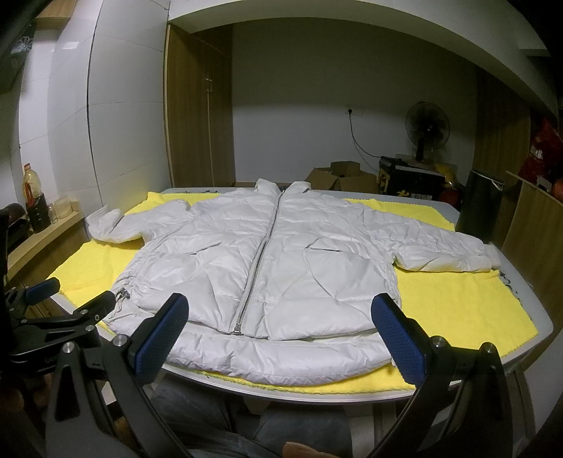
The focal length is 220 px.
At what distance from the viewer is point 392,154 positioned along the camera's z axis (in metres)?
2.038

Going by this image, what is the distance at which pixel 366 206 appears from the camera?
0.655 meters

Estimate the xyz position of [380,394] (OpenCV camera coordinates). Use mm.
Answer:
(122, 201, 199)

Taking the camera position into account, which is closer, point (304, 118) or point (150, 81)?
point (150, 81)

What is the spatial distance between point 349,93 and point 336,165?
0.796 metres

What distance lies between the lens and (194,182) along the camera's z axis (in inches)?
57.75

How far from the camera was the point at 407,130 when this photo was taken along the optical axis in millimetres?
1737

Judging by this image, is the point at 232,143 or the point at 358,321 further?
the point at 232,143

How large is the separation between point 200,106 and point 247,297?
1.543m

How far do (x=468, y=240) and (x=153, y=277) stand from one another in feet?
2.646

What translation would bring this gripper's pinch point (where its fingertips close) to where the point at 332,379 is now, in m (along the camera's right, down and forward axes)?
(0.056, 0.131, 0.078)

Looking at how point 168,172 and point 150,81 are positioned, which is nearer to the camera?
point 150,81

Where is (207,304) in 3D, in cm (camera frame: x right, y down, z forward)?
(-10.9, 10.1, 28.9)

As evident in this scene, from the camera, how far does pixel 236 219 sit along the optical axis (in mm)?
582

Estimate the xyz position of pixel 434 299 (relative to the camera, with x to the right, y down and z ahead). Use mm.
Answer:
(288, 126, 331)

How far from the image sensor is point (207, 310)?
282 millimetres

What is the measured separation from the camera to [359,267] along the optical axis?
1.142 ft

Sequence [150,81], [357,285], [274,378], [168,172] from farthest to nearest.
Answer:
1. [168,172]
2. [150,81]
3. [357,285]
4. [274,378]

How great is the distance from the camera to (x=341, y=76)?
5.596 feet

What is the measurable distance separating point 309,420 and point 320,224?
448mm

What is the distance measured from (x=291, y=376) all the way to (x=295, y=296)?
0.120m

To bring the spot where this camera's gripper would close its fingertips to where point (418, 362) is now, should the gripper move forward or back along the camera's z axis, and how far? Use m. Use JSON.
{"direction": "back", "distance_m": 0.068}

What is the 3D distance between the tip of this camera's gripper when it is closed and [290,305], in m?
0.170

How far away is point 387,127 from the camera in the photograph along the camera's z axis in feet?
6.218

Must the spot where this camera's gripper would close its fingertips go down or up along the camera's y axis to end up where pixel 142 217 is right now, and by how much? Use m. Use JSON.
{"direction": "up", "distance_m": 0.093}

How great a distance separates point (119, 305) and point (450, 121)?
294.5 cm

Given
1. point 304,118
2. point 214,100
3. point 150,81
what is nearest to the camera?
point 150,81
